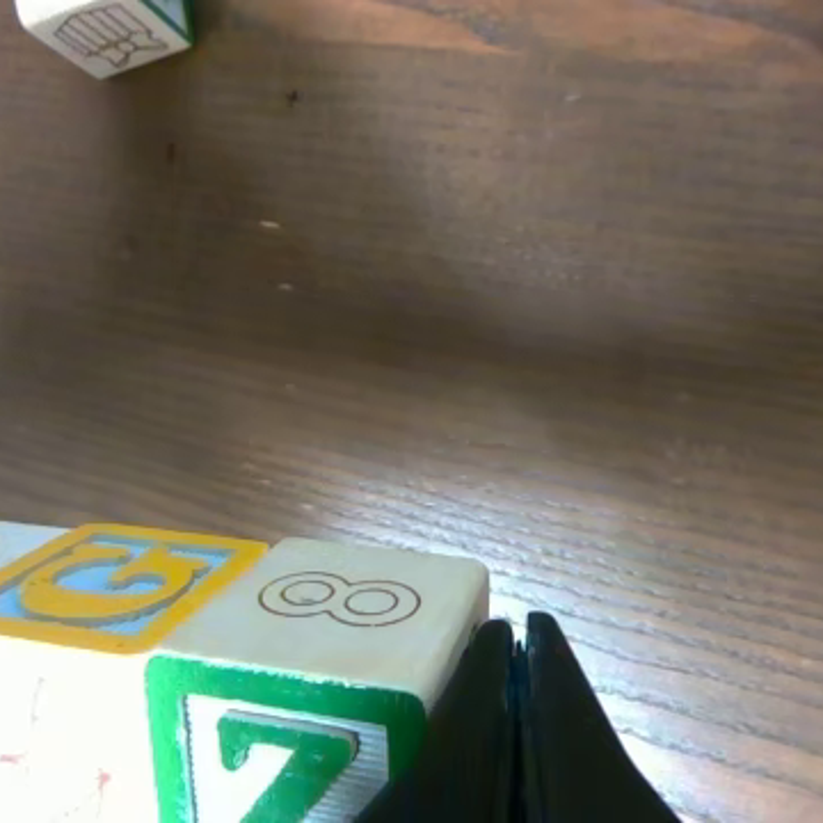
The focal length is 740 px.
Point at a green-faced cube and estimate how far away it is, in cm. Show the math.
Position in the image: (293, 677)
Edge pixels: (147, 681), (444, 681)
Apparent span = 444 - 147 = 297 px
Physical span ≈ 3.1 cm
Distance from the camera = focal length · physical span / apparent span = 740 · 3.1 / 297 = 7.7 cm
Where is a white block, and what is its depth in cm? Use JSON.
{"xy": [110, 35], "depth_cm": 19.2}
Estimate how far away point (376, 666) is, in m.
0.077
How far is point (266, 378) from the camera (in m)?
0.196
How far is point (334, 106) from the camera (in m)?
0.197
